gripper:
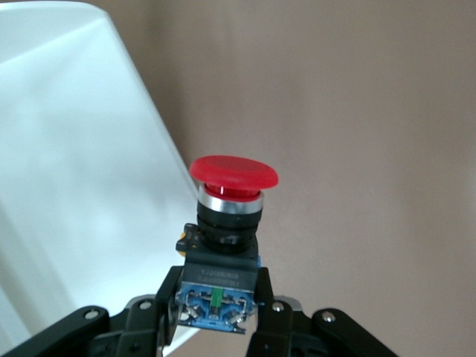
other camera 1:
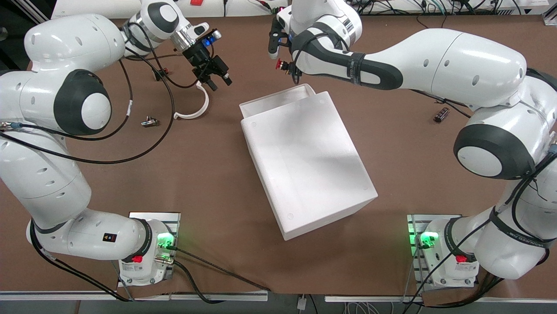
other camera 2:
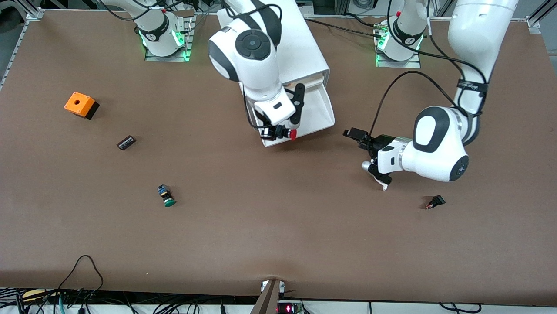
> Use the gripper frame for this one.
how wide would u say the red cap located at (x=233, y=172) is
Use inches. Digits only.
1.5
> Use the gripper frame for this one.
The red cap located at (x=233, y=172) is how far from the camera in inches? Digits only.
4.8
